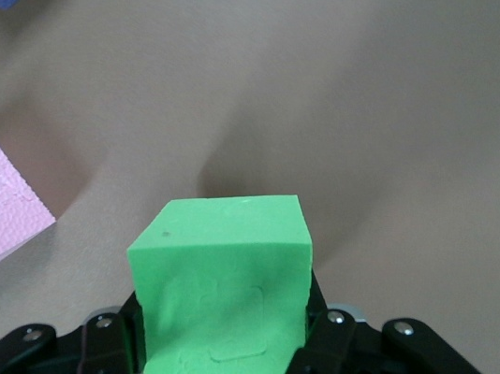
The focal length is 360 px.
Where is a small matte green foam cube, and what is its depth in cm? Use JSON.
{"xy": [221, 266], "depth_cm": 11.8}
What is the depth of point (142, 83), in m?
0.189
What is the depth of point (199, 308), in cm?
12.0
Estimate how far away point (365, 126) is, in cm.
19.1
